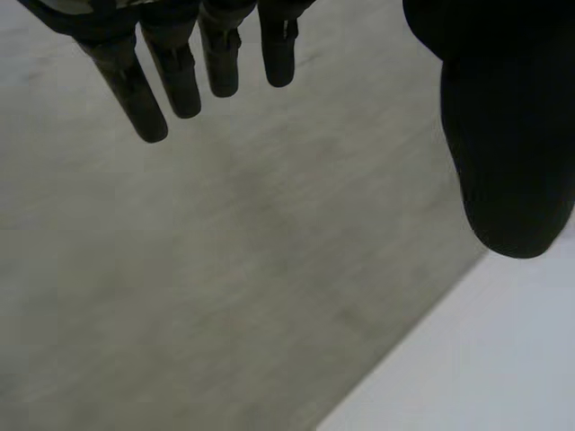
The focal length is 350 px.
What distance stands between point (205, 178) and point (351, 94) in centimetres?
36.1

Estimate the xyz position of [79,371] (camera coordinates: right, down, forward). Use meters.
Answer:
(-0.317, 0.232, 0.531)

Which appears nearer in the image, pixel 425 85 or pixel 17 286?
pixel 17 286

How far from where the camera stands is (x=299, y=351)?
62.3 centimetres

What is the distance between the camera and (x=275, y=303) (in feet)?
2.058

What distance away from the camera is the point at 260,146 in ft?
2.206

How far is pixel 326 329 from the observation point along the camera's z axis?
0.643 m

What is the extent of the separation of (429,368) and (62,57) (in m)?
0.798

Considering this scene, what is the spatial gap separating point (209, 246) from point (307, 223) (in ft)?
0.612

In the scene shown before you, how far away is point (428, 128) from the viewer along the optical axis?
0.785 metres

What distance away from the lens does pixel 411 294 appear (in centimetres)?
70.1

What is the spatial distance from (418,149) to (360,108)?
156 millimetres

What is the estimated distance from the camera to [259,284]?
62.5cm

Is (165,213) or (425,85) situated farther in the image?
(425,85)

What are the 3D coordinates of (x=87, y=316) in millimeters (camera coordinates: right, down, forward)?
(-313, 153, 546)

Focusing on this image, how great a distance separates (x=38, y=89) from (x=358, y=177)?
593 millimetres

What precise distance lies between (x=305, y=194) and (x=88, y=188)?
1.238ft

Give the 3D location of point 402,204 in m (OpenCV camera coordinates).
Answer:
(0.238, -0.030, 0.733)

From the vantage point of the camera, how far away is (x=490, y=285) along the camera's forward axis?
2.083ft

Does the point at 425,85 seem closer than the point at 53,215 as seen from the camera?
No

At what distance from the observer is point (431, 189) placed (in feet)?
2.488
